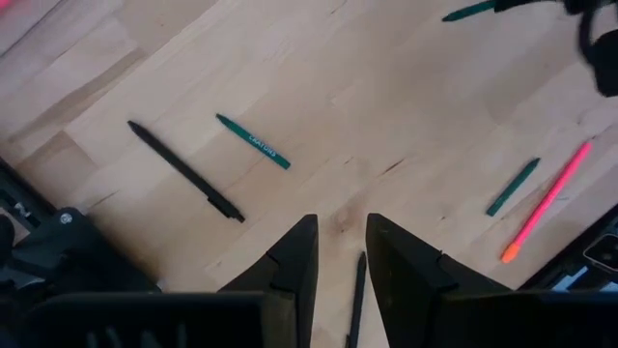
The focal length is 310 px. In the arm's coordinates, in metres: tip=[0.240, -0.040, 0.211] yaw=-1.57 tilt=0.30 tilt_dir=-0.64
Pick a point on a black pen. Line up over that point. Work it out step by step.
Black pen: pixel (217, 199)
Spot straight below the gripper: (283, 173)
Error right in the image ≈ -0.068 m
Error up in the image ≈ -0.025 m
Image right, in the arm's axes = (cos(yaw), sin(yaw)) = (cos(-1.57), sin(-1.57)) = (0.001, -1.000)
Image up, in the arm's axes = (-sin(yaw), cos(yaw)) = (1.000, 0.001)
Move = error right × image right + error up × image up = -0.068 × (0.001, -1.000) + (-0.025) × (1.000, 0.001) = (-0.025, 0.068) m
Target = tip + move = (0.240, -0.040) + (-0.025, 0.068) = (0.215, 0.028) m
Length of the move = √((-0.025)² + 0.068²) = 0.072 m
Lined up before the move (within 0.02 m)? 0.072 ≥ 0.02, so no
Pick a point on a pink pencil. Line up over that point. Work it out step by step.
Pink pencil: pixel (509, 255)
Spot straight below the gripper: (283, 173)
Error right in the image ≈ 0.275 m
Error up in the image ≈ -0.106 m
Image right, in the arm's axes = (cos(yaw), sin(yaw)) = (cos(-1.57), sin(-1.57)) = (0.001, -1.000)
Image up, in the arm's axes = (-sin(yaw), cos(yaw)) = (1.000, 0.001)
Move = error right × image right + error up × image up = 0.275 × (0.001, -1.000) + (-0.106) × (1.000, 0.001) = (-0.106, -0.275) m
Target = tip + move = (0.240, -0.040) + (-0.106, -0.275) = (0.134, -0.315) m
Length of the move = √((-0.106)² + (-0.275)²) = 0.295 m
Lined up before the move (within 0.02 m)? 0.295 ≥ 0.02, so no
